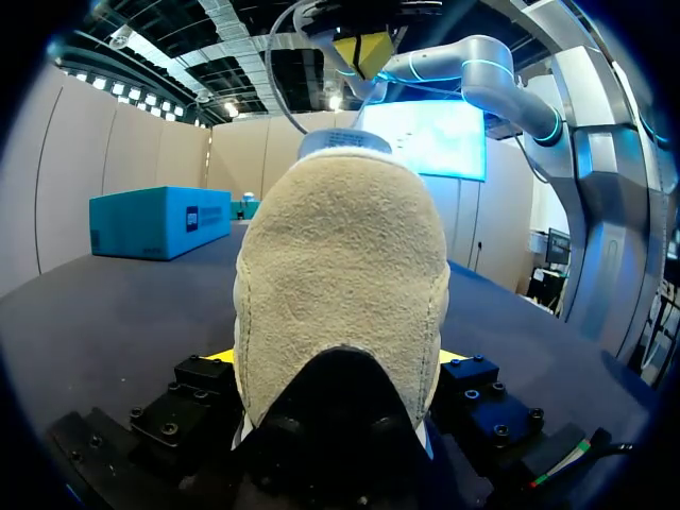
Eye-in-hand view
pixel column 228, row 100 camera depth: 12 ft
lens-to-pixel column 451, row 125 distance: 4 ft
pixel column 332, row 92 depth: 12 ft
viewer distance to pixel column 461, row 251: 7 ft
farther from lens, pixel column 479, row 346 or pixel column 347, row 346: Pixel column 479, row 346
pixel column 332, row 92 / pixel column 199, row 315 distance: 16 ft
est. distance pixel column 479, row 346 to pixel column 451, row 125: 6 ft
